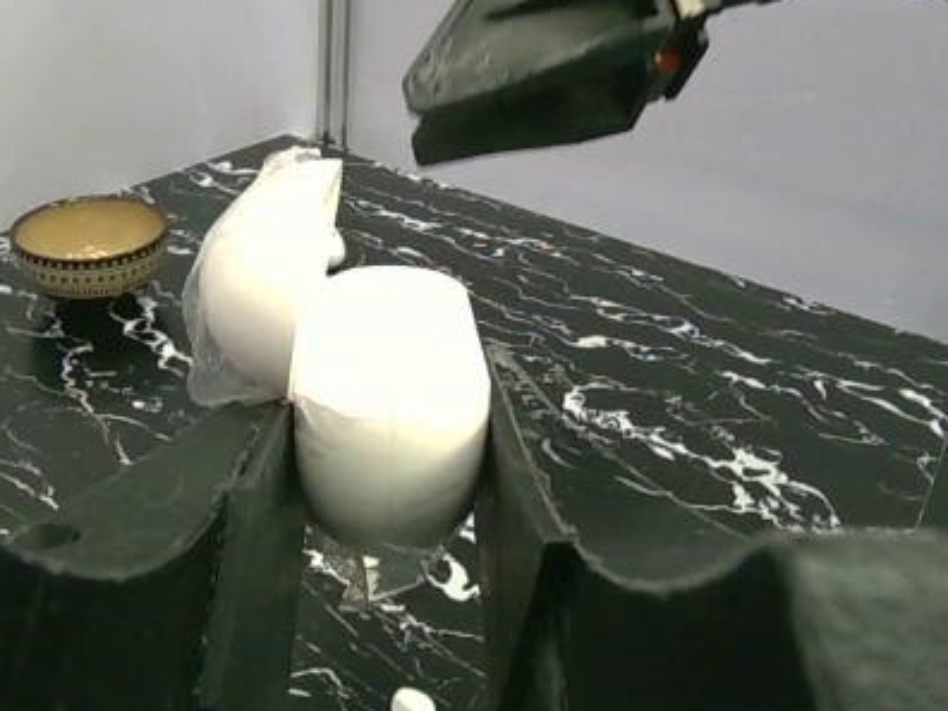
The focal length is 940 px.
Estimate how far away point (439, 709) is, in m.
0.402
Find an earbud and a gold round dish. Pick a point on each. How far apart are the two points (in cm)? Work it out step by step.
Earbud: at (410, 705), depth ≈ 40.4 cm
Gold round dish: at (87, 247), depth ≈ 69.1 cm
Offset in the image plane ≈ 30.9 cm
Depth offset = 69.1 − 40.4 = 28.7 cm
Total distance = √(offset in the image plane² + depth offset²) = √(30.9² + 28.7²) = 42.2 cm
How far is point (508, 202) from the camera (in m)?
0.931
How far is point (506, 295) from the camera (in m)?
0.746
